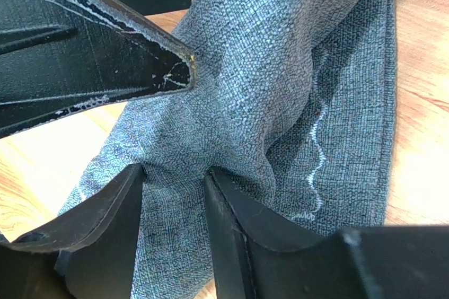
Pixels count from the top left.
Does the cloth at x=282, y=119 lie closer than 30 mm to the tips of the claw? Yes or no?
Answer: no
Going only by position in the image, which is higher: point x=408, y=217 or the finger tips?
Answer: the finger tips
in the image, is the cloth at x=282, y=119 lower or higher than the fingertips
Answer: higher
